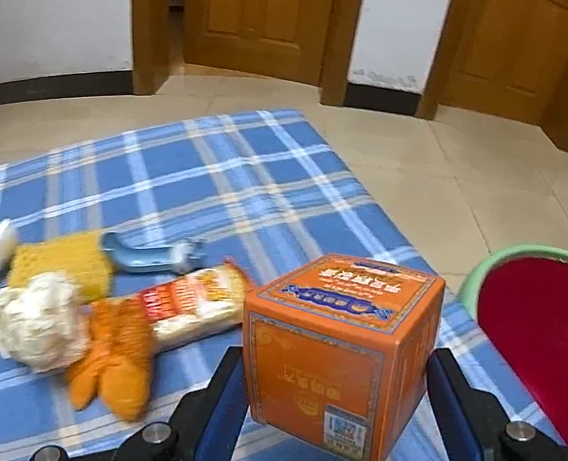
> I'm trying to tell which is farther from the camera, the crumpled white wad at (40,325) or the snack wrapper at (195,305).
The snack wrapper
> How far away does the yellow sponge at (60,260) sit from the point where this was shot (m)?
0.242 meters
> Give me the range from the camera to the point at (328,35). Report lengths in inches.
66.0 inches
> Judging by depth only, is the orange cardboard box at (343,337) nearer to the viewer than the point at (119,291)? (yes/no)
Yes
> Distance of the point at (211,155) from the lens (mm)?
370 millimeters
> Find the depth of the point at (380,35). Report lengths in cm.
149.5 centimeters
